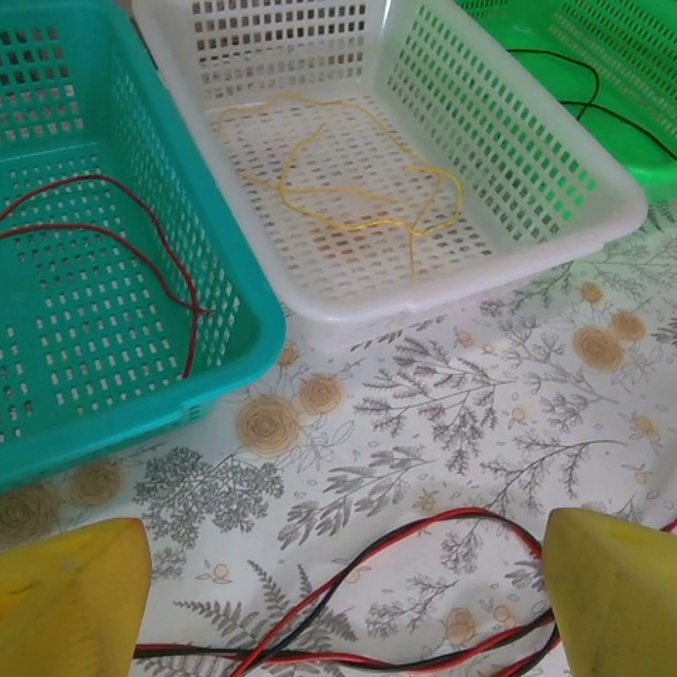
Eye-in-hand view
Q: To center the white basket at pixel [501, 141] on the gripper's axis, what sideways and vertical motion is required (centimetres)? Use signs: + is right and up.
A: (13.1, 2.2)
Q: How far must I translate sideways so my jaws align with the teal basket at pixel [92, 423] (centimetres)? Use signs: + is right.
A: -10.4
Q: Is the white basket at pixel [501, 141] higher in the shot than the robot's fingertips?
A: yes
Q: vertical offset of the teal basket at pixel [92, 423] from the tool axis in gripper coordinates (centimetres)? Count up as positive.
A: -6.0
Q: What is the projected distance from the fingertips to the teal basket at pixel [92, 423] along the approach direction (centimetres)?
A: 12.1
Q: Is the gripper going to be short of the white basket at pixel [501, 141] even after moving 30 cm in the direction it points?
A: yes
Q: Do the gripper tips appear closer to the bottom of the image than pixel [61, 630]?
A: no
